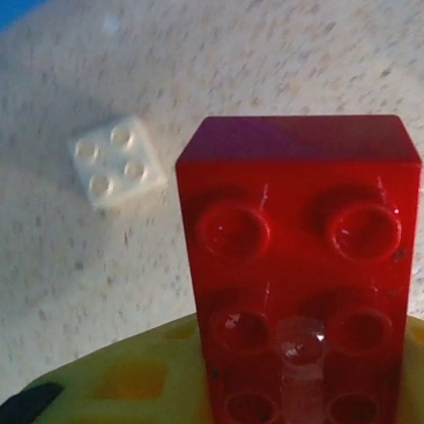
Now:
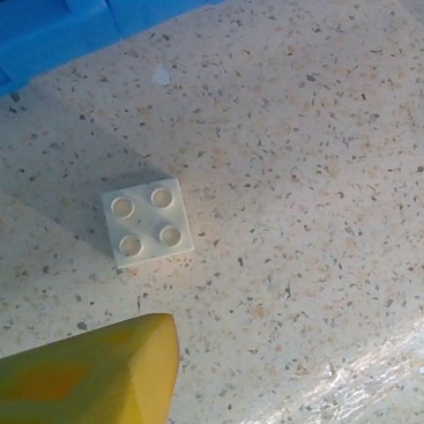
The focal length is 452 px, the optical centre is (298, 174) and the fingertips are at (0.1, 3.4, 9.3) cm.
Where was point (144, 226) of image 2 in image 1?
[110, 164]
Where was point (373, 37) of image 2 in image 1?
out of view
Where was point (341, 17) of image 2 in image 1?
out of view
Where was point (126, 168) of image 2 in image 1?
[93, 117]
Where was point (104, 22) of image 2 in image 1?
out of view
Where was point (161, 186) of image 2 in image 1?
[119, 125]
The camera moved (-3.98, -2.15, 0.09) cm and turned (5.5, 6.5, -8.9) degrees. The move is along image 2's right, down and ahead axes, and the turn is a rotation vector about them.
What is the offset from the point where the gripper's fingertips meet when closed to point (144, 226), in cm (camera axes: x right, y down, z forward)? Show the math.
Same point in image 1: (110, 164)
Lens distortion: small
Corrected for the turn = (110, 164) rotated by (-5.5, -6.5, 8.9) degrees = (48, 173)
Parallax in x = 48 - 144 = -96 px
Pixels from centre = 48 - 298 = -250 px
Depth = (focal length * move right - pixels from centre * move ahead) / parallax = (452 * (-3.98) - (-250) * 0.09) / (-96) = (-1798.96 - (-22.5)) / (-96) = -1776.46 / (-96) = 18.5 cm
Right of the camera = (x - centre x) * depth / focal length = (144 - 298) * 18.5 / 452 = -6.3 cm
Down from the camera = (y - centre y) * depth / focal length = (226 - 174) * 18.5 / 452 = 2.1 cm
From the fingertips = (right, down, depth) - fingertips = (-6.3, 2.1, 18.5) - (0.1, 3.4, 9.3) = (-6.4, -1.3, 9.2) cm
Between the fingers? no
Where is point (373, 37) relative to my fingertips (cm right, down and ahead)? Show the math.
Same point in image 1: out of view, so can't triangulate
Depth by eye ~ 23.9 cm
Right of the camera = (x - centre x) * depth / focal length = (373 - 298) * 23.9 / 452 = 4.0 cm
Down from the camera = (y - centre y) * depth / focal length = (37 - 174) * 23.9 / 452 = -7.2 cm
From the fingertips = (right, down, depth) - fingertips = (4.0, -7.2, 23.9) - (0.1, 3.4, 9.3) = (3.9, -10.6, 14.6) cm
Between the fingers? no
